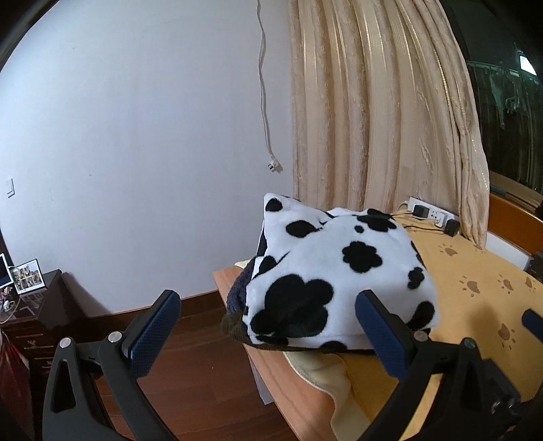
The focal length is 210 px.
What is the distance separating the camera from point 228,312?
27.6cm

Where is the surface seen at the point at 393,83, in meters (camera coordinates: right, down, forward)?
(0.452, -0.531, 0.518)

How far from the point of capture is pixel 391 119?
588 mm

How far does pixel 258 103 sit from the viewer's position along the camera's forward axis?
0.940m

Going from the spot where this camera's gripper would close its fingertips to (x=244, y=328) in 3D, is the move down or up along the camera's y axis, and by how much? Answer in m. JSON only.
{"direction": "down", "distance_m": 0.089}

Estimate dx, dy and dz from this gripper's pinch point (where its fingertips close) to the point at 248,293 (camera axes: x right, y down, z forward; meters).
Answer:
(-0.021, 0.033, 0.086)

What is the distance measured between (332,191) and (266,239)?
83.8 centimetres

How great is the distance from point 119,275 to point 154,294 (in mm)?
256

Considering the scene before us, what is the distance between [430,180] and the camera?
57.3cm

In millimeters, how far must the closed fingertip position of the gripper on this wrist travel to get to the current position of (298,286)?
82

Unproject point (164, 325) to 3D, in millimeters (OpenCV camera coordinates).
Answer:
(-53, 49, 89)

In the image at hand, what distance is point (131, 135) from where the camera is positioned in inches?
29.79

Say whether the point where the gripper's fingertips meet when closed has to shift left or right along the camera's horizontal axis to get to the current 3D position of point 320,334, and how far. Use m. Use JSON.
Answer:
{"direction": "right", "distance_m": 0.052}

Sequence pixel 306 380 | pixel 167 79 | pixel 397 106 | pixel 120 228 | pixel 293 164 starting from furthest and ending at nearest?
1. pixel 293 164
2. pixel 120 228
3. pixel 167 79
4. pixel 397 106
5. pixel 306 380

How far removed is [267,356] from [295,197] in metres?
1.007

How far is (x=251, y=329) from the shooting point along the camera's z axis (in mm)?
201

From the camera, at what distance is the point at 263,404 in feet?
2.407

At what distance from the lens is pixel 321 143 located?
35.56 inches

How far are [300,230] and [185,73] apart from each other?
0.992 meters

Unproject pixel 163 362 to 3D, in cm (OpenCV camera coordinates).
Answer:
(-60.7, 76.7, 91.9)

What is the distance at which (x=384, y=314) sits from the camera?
8.4cm

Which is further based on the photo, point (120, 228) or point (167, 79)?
point (120, 228)

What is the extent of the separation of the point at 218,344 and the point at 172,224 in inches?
28.91

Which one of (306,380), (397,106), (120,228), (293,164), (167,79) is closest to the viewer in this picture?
(306,380)

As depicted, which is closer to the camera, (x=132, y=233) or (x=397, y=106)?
(x=397, y=106)

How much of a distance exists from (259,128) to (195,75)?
0.443 m

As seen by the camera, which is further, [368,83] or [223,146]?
[223,146]
